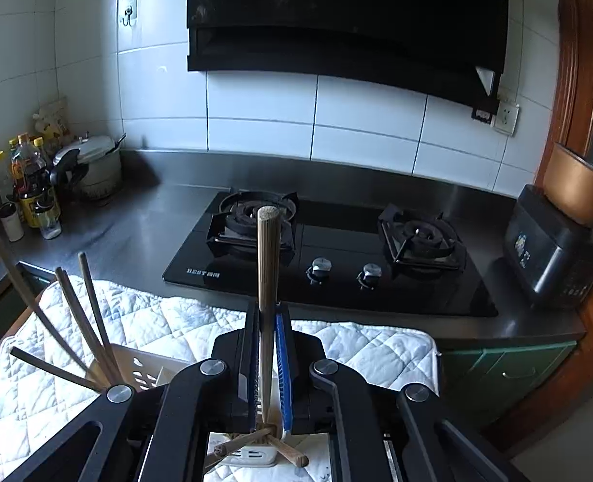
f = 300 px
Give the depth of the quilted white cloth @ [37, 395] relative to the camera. About 27.0 centimeters.
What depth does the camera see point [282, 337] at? The depth is 10.1 centimeters.
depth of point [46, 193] Point [46, 193] sits about 58.7 centimeters away.
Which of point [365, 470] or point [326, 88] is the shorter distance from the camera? Point [365, 470], I think.
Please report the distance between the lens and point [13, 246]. I'd say 55.7 centimeters.
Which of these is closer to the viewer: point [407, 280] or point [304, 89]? That's point [407, 280].
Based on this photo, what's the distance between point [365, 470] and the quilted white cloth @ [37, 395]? Straight line: 49.1 centimeters.
